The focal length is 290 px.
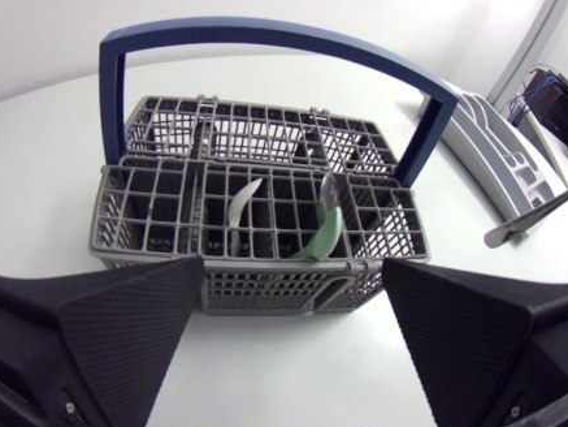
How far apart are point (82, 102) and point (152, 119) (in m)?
0.282

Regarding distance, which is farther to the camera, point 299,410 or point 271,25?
point 299,410

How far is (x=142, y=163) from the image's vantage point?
0.577 feet

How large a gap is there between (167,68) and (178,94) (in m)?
0.093

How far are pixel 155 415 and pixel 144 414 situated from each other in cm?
17.3

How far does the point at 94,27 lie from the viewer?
0.347 meters

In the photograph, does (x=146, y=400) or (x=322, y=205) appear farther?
(x=322, y=205)

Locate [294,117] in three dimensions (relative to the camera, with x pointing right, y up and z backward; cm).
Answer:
(0.9, 8.4, -24.9)

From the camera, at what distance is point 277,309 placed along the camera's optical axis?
0.242 m

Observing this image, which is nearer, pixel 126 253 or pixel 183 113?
pixel 126 253

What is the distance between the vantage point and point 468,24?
704 mm

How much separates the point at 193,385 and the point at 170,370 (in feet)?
0.074

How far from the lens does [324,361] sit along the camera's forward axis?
24.4 cm

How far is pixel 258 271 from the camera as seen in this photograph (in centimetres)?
16.3

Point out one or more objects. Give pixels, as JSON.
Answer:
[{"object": "utensil", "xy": [540, 212]}]

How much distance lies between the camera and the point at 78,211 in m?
0.266

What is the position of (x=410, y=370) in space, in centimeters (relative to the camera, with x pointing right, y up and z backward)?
(12.5, -16.2, -25.0)

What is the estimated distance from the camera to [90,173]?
11.65 inches
